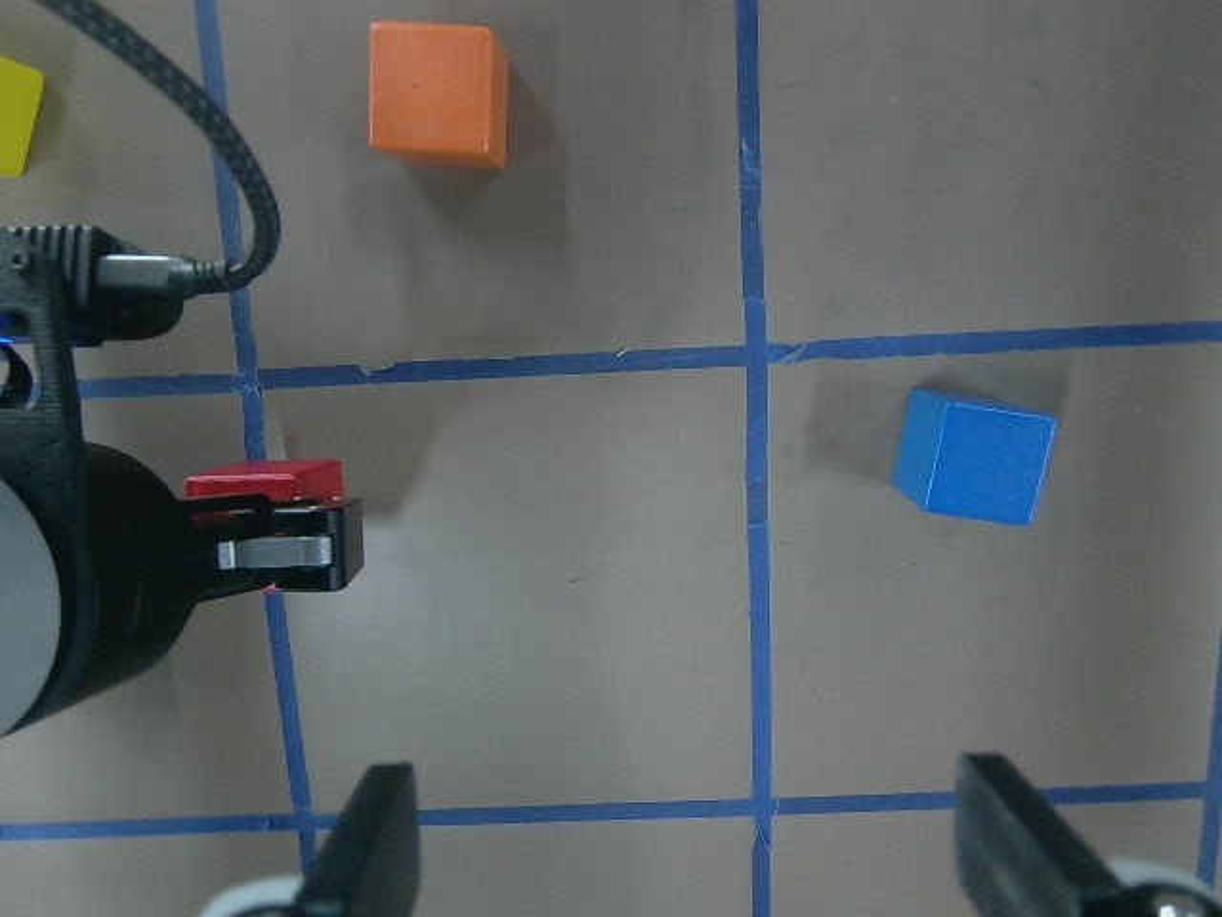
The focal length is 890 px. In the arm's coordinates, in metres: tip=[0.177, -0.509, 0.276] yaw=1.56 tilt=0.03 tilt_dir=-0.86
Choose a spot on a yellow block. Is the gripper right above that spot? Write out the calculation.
Yellow block: pixel (23, 81)
Where the gripper would land: (653, 500)
Error right in the picture ≈ -0.278 m
Error up in the picture ≈ 0.199 m
Picture right, in the arm's axes = (cos(yaw), sin(yaw)) = (cos(1.56), sin(1.56)) = (0.011, 1.000)
Picture up, in the arm's axes = (-sin(yaw), cos(yaw)) = (-1.000, 0.011)
Move = error right * picture right + error up * picture up = -0.278 * (0.011, 1.000) + 0.199 * (-1.000, 0.011) = (-0.202, -0.276) m
Target = tip + move = (0.177, -0.509) + (-0.202, -0.276) = (-0.025, -0.785) m
Distance to move = sqrt((-0.202)^2 + (-0.276)^2) = 0.342 m
Lined up (within 0.02 m)? 0.342 >= 0.02, so no
